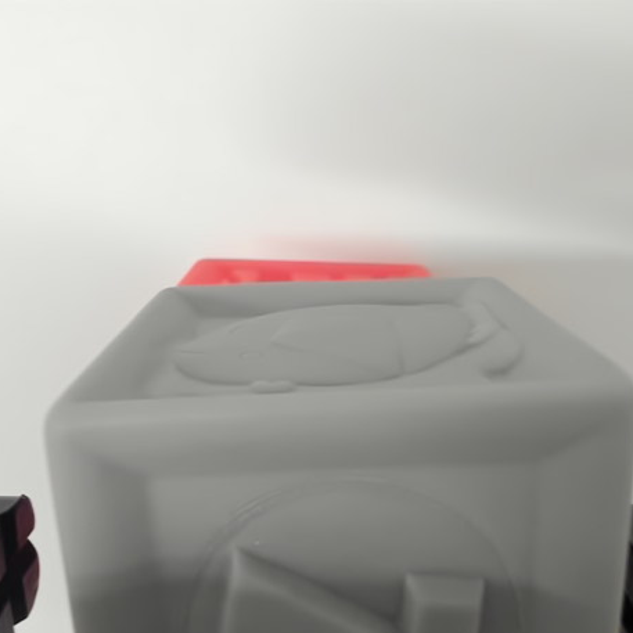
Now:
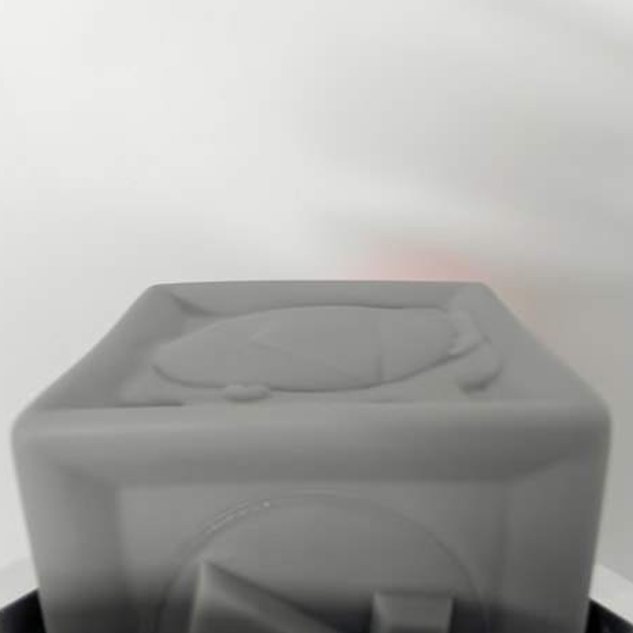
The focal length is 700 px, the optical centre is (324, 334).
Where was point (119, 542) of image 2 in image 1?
moved
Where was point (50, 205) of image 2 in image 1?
out of view
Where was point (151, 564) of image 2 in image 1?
moved
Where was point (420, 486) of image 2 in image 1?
moved
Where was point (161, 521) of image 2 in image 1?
moved
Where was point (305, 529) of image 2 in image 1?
moved
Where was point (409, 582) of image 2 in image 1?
moved
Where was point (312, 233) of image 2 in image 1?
[152, 177]
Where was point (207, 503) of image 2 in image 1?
moved
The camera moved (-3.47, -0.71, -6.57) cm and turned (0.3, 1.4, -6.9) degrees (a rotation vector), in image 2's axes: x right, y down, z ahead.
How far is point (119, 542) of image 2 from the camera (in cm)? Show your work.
Match in image 1: it moved, so can't triangulate
Depth by eye ~ 7.9 cm
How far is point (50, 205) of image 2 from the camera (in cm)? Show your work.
Match in image 1: out of view, so can't triangulate
Depth by eye ~ 22.4 cm
